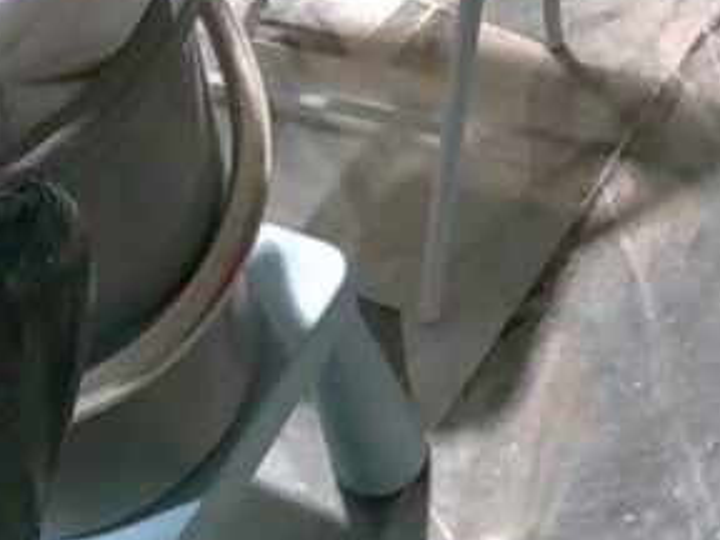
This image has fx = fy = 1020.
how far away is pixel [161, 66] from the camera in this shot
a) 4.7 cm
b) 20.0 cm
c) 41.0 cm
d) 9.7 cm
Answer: c
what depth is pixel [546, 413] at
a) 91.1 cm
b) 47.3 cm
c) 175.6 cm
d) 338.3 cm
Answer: a
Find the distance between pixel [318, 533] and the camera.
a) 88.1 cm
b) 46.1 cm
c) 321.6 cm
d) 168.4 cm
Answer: a
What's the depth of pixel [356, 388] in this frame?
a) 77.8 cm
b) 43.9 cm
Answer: a
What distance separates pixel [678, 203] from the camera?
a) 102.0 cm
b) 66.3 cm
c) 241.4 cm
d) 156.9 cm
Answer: a
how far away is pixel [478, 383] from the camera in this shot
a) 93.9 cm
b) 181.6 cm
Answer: a
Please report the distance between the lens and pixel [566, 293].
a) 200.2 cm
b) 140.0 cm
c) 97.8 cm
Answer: c
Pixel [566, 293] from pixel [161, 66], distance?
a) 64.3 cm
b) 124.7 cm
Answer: a
